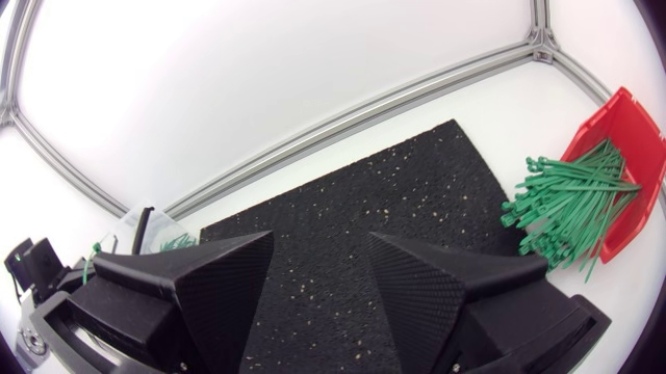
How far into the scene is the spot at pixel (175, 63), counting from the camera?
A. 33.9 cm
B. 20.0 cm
A
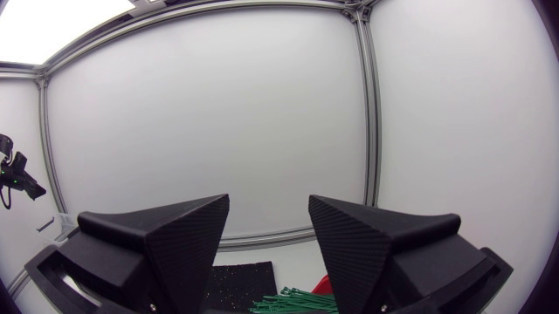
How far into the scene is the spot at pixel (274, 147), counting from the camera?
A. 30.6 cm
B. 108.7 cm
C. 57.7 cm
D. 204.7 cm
C
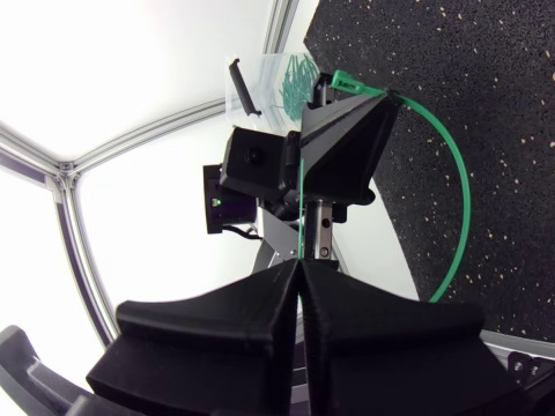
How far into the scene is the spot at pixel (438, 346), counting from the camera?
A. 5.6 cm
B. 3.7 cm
B
